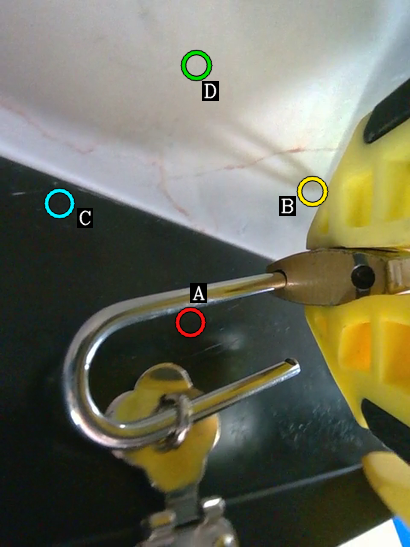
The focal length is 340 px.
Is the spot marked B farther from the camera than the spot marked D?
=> yes
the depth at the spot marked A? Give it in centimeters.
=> 10.4 cm
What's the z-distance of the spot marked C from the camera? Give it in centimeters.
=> 8.1 cm
